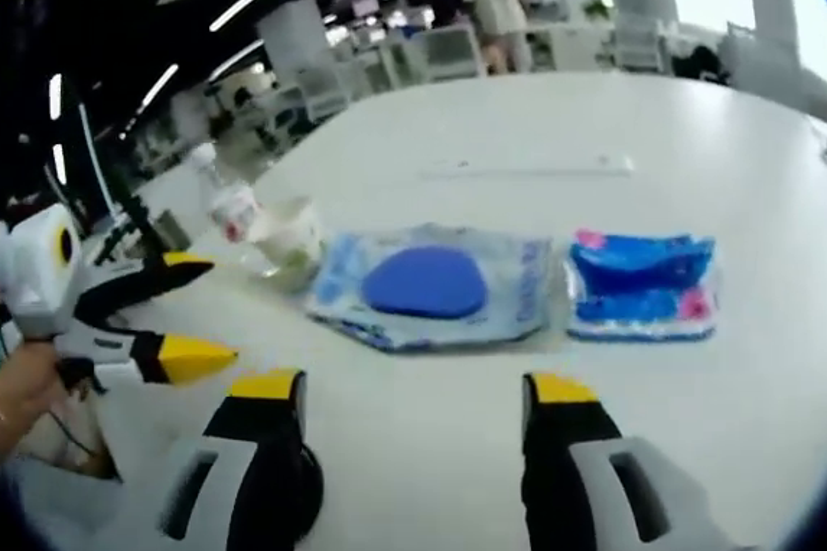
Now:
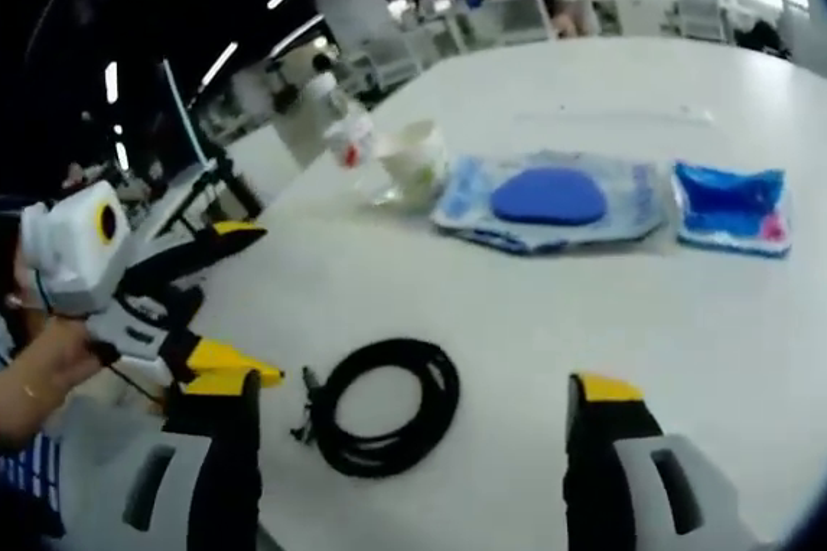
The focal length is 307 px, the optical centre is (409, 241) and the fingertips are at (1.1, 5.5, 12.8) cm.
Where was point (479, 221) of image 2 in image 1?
[349, 310]
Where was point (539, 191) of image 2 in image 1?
[414, 276]
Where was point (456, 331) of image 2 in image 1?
[320, 429]
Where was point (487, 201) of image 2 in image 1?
[359, 287]
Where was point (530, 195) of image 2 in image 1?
[403, 281]
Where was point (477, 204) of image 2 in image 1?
[349, 289]
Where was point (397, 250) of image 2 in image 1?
[275, 333]
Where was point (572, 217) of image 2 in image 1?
[445, 309]
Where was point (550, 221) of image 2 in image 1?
[422, 314]
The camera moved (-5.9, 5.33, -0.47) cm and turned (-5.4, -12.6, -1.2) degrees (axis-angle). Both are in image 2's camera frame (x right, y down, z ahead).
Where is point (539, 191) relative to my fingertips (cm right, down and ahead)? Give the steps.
In image 1: (414, 276)
Lens distortion: too large to triangulate
Estimated depth ≈ 26.4 cm
Right of the camera ≈ 12.0 cm
Down from the camera ≈ -4.7 cm
From the fingertips = (right, down, depth) - fingertips = (12.0, -4.7, 26.4) - (1.1, 5.5, 12.8) = (10.9, -10.2, 13.6) cm
Would closing now pinch that exact spot? no
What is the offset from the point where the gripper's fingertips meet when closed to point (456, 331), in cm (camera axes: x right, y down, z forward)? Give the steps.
In image 1: (320, 429)
Lens distortion: too large to triangulate
Estimated depth ≈ 21.6 cm
Right of the camera ≈ 3.5 cm
Down from the camera ≈ 6.5 cm
From the fingertips = (right, down, depth) - fingertips = (3.5, 6.5, 21.6) - (1.1, 5.5, 12.8) = (2.4, 1.0, 8.8) cm
Would closing now pinch that exact spot? no
